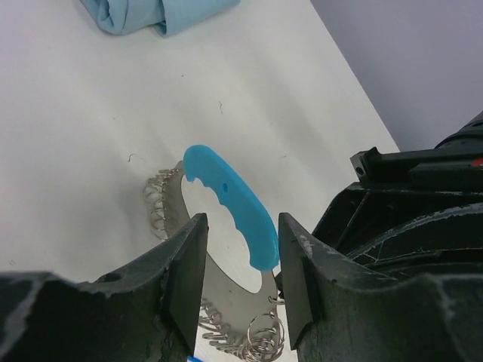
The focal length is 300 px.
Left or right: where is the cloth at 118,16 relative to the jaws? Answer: That's left.
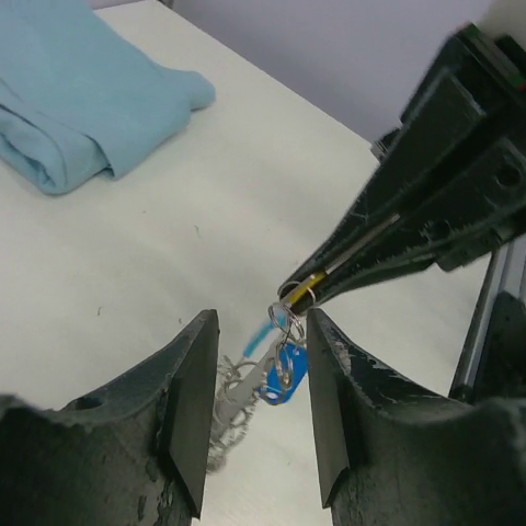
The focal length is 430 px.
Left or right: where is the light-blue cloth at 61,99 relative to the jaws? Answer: That's left.
